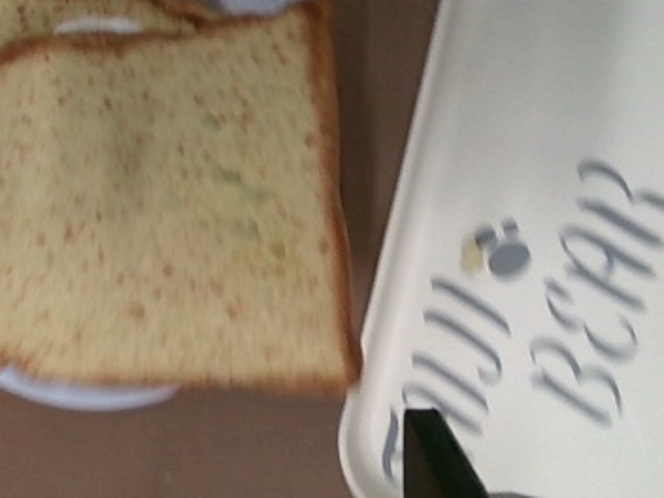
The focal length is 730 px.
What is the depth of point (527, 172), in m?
0.24
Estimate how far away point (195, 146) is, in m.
0.23
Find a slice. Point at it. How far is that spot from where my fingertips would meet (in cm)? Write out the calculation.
Where the fingertips would meet: at (189, 421), depth: about 16.4 cm
Slice: at (123, 214), depth: about 23.3 cm
Forward = object depth - fingertip depth = 23.3 - 16.4 = 6.9 cm
Right of the fingertips: about -2.6 cm
Down from the fingertips: about -4.1 cm
Straight-line distance = sqrt(forward^2 + right^2 + down^2) = sqrt(6.9^2 + (-2.6)^2 + (-4.1)^2) = 8.4 cm
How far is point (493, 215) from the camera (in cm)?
24.7
